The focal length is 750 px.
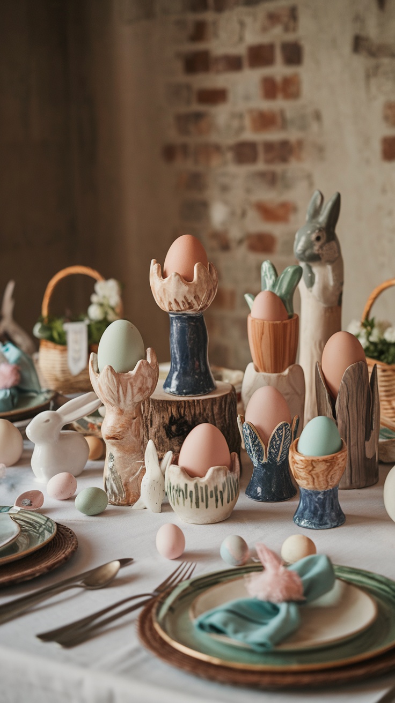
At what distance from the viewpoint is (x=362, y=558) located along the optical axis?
34.8 inches

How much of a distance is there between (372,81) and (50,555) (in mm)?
2357

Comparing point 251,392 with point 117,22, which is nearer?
point 251,392

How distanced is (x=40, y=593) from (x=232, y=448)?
0.43 metres

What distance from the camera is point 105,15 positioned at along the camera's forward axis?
3.31m

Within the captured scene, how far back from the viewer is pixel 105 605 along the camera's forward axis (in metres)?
0.78

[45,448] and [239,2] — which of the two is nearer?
[45,448]

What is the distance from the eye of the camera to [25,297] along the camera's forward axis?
3.40 meters

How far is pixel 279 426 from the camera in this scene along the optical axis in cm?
102

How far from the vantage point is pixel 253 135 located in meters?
3.05

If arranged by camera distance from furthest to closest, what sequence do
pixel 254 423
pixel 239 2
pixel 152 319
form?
pixel 152 319
pixel 239 2
pixel 254 423

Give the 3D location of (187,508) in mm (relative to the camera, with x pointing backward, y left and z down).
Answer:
(-968, 13, 202)

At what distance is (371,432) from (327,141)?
2.05 m

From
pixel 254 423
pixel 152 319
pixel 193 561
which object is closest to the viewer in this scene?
pixel 193 561

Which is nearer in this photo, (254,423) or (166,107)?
(254,423)

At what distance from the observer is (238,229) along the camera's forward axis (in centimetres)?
316

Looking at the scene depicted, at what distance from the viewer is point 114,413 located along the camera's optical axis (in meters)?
1.05

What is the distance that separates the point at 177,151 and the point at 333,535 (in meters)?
2.58

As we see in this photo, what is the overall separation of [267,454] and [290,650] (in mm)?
404

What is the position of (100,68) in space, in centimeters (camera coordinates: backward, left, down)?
(-339, 44, -128)

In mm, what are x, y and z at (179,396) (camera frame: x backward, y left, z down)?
(-1117, 27, 67)

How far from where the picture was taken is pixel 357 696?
2.02 feet

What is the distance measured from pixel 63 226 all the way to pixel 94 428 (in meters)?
2.36
